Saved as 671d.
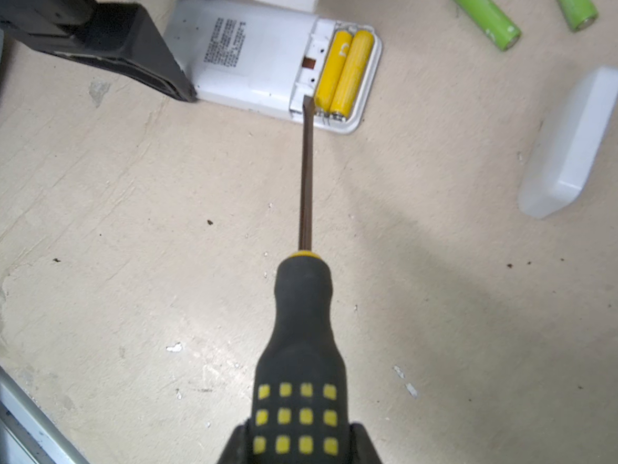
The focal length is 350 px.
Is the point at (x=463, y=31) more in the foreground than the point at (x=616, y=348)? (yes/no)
no
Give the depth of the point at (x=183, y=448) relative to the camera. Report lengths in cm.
18.9
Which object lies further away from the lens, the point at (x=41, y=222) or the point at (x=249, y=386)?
point at (x=41, y=222)
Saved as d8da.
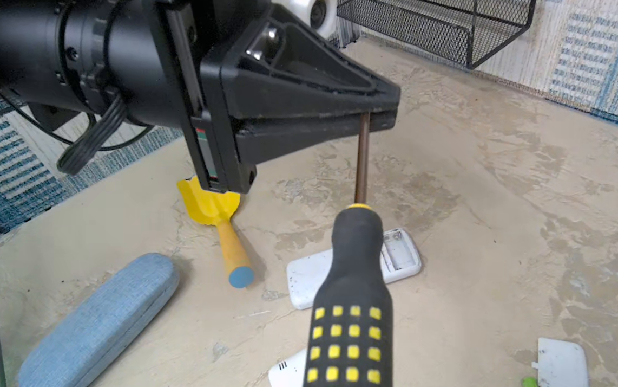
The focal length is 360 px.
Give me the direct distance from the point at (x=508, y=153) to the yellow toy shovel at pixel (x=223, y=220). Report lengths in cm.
36.7
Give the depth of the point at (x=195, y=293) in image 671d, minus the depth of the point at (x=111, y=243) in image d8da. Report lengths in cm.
-28.8
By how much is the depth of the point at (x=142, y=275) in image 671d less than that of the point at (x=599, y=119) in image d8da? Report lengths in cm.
25.4
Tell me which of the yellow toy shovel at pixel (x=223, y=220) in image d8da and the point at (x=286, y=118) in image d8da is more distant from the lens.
yellow toy shovel at pixel (x=223, y=220) in image d8da
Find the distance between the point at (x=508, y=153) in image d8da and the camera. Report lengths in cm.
45.3
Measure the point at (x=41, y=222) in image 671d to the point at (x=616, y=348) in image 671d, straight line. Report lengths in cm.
32.7
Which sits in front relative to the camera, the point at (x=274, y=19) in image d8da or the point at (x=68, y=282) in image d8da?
point at (x=274, y=19) in image d8da
